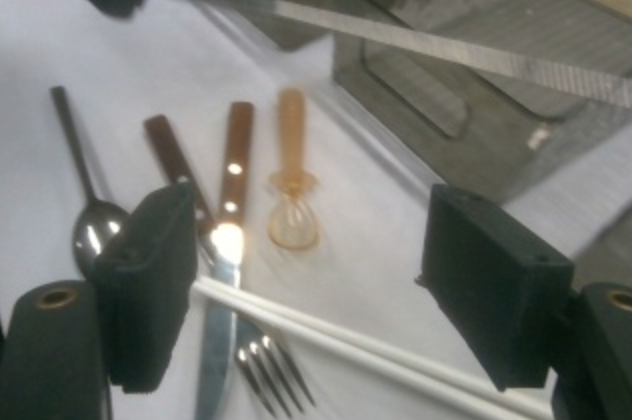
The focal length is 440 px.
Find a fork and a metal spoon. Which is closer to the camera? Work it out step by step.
Fork: at (265, 359), depth ~ 20.1 cm
Metal spoon: at (103, 217), depth ~ 23.6 cm
Depths: 20.1 < 23.6
Closer to the camera: fork
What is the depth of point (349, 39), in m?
0.280
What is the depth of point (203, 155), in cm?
28.0
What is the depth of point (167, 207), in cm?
8.7
